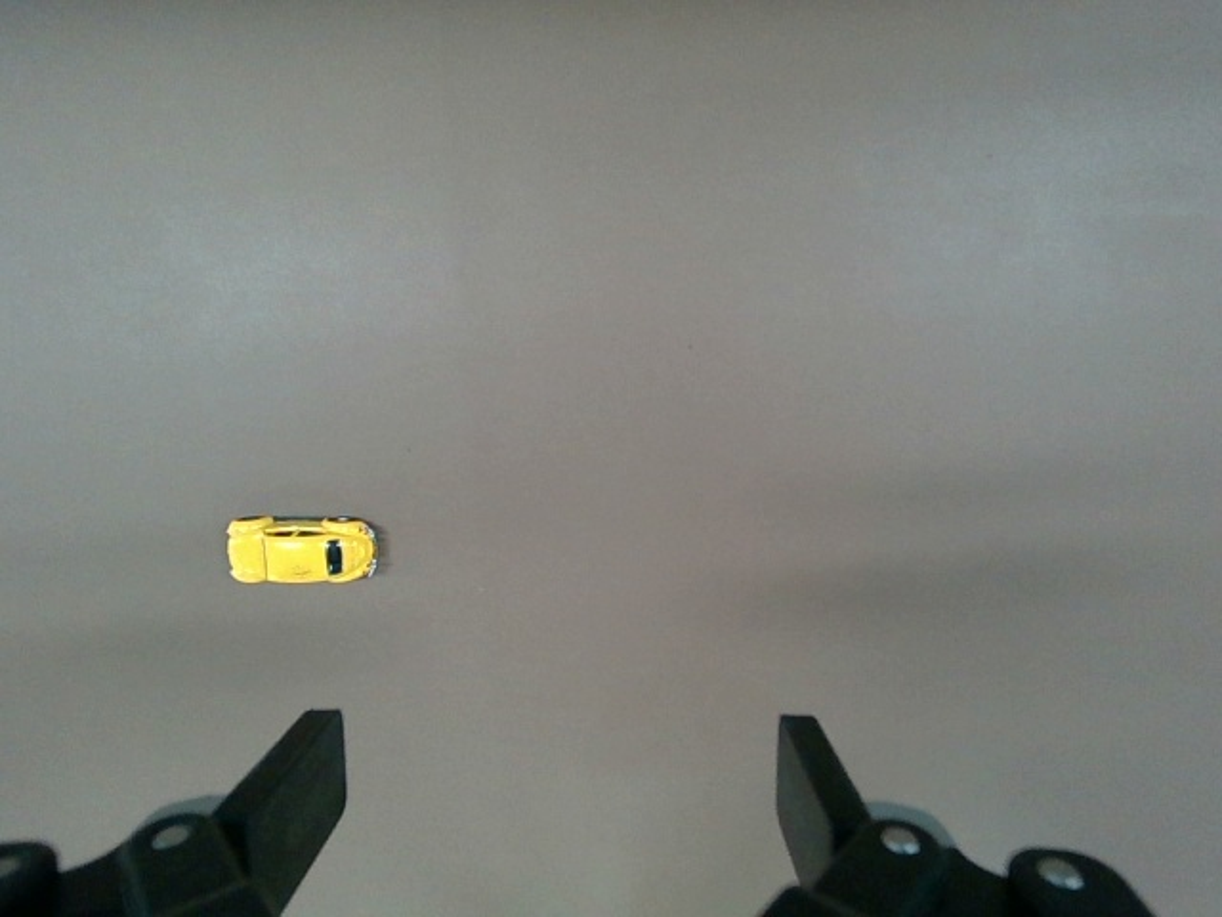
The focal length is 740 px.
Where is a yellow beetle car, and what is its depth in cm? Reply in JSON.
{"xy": [333, 549], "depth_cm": 51.8}
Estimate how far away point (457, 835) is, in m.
0.59
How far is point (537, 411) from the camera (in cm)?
53.6
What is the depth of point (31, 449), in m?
0.54
